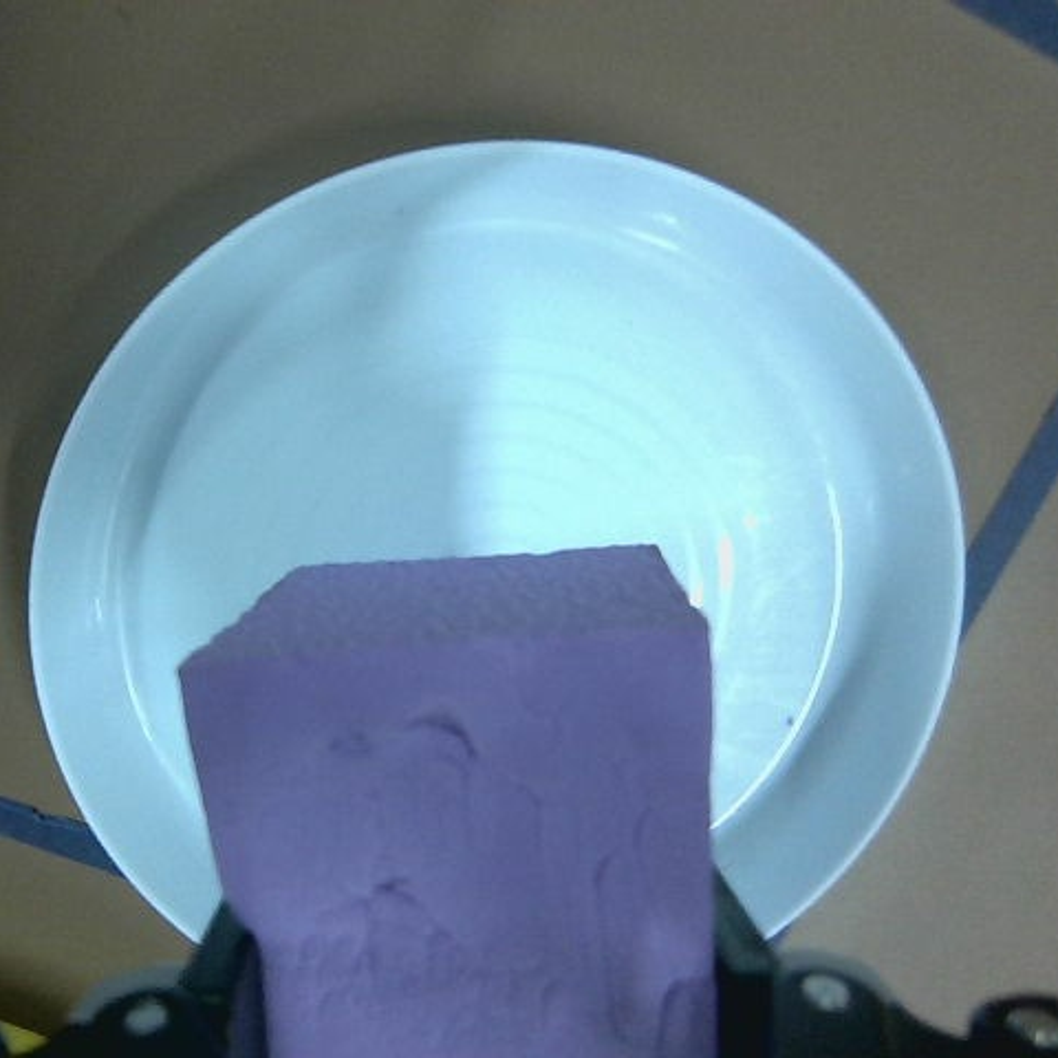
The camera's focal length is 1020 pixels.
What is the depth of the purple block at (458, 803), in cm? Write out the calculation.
Real size ≈ 5.8 cm
Edges: (205, 806), (705, 801)
Size in pixels = √((705 - 205)² + (806 - 801)²) = 500 px
Depth = focal length · real size / size in pixels = 1020 · 5.8 / 500 = 11.8 cm
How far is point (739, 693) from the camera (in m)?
0.24
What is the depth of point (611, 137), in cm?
21.9
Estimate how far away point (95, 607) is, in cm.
22.8
